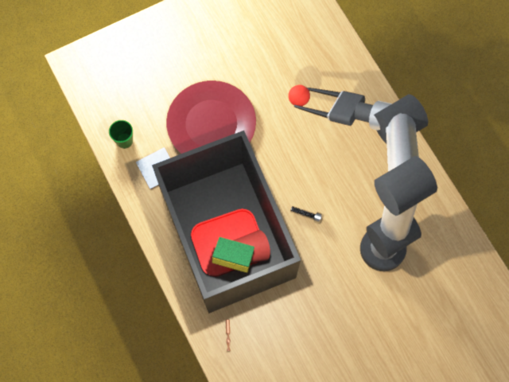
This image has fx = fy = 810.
the spot at (241, 235) camera distance: 2.27 meters.
the plate @ (208, 114) depth value: 2.38 meters.
measured depth of the bolt @ (308, 214): 2.27 meters.
the cup @ (122, 133) compared to the spot at (487, 58), nearer: The cup @ (122, 133).
closer one (the spot at (370, 263), the spot at (81, 150)): The spot at (370, 263).
farther from lens, the sponge @ (233, 254) or the spot at (403, 185): The sponge @ (233, 254).
